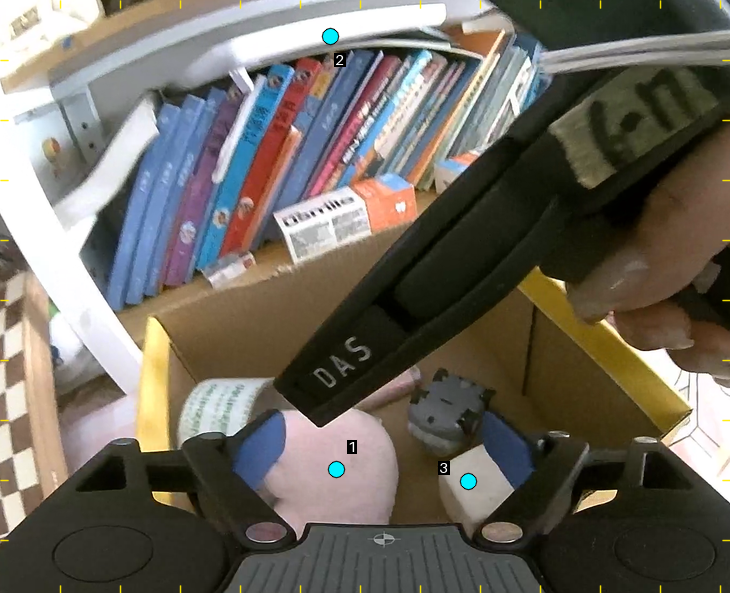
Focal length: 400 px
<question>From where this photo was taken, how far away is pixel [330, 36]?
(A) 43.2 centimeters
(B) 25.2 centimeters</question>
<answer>B</answer>
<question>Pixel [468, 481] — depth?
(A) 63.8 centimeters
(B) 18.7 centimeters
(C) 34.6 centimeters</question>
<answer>B</answer>
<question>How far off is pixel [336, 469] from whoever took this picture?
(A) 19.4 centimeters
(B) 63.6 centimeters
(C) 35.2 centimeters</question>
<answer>A</answer>
